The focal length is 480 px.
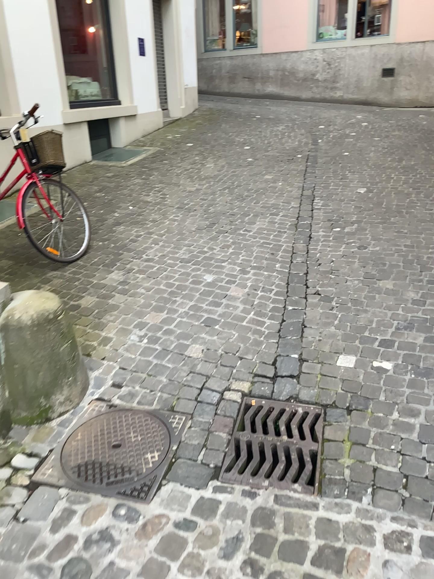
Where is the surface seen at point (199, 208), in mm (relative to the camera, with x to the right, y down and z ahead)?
(-173, -759, 4844)

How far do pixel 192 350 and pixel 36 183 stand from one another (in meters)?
1.85

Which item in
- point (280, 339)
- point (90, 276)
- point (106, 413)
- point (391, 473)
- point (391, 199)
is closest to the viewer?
point (391, 473)

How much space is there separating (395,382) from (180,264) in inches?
73.6

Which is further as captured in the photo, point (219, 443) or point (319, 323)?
point (319, 323)

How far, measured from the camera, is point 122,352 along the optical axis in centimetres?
269

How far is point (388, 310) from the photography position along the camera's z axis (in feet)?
9.71

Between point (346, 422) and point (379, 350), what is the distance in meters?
0.60

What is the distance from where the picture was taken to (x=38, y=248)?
384 centimetres

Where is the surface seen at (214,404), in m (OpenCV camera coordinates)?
(-0.01, 0.59, 2.32)

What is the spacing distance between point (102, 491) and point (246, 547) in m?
0.61

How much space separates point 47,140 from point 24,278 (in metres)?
1.03

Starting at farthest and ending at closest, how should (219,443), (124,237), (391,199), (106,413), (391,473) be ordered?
1. (391,199)
2. (124,237)
3. (106,413)
4. (219,443)
5. (391,473)

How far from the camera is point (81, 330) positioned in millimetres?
2516

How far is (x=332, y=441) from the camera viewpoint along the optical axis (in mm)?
2055

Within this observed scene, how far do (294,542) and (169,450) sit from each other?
658 mm

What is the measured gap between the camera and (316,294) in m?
3.24

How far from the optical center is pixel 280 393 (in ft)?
7.77

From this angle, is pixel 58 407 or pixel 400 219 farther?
pixel 400 219

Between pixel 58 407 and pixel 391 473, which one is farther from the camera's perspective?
pixel 58 407

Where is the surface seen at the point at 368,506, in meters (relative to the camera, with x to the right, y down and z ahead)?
(0.55, 0.81, 1.73)

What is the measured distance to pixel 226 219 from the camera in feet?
14.9

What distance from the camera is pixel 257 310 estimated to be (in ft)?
10.2
